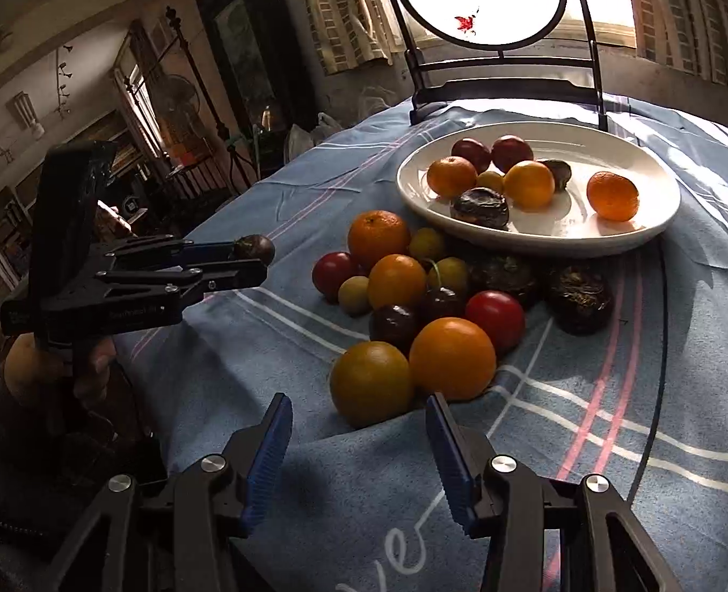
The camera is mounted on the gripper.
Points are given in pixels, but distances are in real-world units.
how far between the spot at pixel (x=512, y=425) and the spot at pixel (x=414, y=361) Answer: A straight line from the spot at pixel (x=512, y=425) to the spot at pixel (x=414, y=361) would be 52 mm long.
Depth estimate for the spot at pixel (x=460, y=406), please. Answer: The spot at pixel (x=460, y=406) sits 134 mm from the camera.
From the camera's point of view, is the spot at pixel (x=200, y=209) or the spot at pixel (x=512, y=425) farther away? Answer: Between the spot at pixel (x=200, y=209) and the spot at pixel (x=512, y=425), the one that lies farther from the camera is the spot at pixel (x=200, y=209).
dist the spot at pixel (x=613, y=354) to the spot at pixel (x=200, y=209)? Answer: The 3D distance between the spot at pixel (x=613, y=354) and the spot at pixel (x=200, y=209) comes to 3377 mm.
